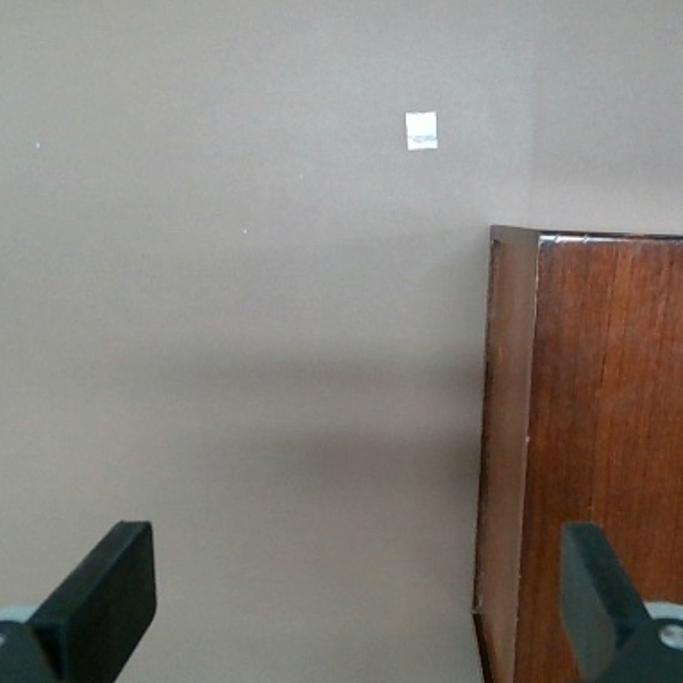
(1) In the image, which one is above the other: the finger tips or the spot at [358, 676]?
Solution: the finger tips
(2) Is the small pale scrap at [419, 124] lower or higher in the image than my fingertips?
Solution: higher
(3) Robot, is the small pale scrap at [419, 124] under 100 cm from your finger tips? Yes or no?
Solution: yes
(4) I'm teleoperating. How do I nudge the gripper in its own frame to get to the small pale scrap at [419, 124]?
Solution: 2.3 cm right, then 15.7 cm up, then 41.4 cm forward
